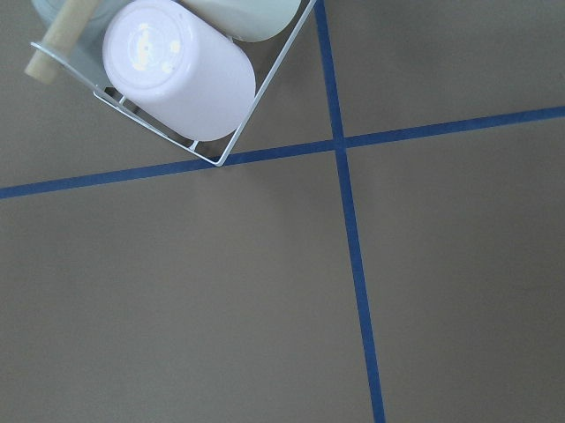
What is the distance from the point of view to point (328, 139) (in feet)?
1.224

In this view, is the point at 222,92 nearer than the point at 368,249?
Yes

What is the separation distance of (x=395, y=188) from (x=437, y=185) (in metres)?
0.037

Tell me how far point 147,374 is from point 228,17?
308 mm

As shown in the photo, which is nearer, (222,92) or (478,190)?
(222,92)

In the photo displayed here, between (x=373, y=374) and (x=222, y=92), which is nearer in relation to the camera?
(x=222, y=92)

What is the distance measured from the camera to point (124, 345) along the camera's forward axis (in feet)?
1.233

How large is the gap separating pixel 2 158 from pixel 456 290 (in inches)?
17.21

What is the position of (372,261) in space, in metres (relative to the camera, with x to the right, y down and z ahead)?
(0.080, 0.043, 0.368)

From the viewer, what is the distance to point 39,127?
0.386 metres

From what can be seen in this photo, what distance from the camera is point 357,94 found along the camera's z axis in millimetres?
373

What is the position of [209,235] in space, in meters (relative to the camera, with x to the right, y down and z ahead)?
(-0.067, 0.020, 0.375)

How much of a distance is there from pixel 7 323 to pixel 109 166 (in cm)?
17.6

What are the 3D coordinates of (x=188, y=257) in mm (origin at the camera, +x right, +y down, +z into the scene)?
(-86, 40, 376)

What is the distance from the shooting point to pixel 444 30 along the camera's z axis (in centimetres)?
37.2

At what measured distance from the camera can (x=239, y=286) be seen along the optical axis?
373 millimetres

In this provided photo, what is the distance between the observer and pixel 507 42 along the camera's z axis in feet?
1.209

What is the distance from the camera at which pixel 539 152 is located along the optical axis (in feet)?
1.194

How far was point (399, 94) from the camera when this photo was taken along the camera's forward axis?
37.1 centimetres

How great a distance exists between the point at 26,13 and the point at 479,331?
513mm

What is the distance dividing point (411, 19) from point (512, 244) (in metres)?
0.222
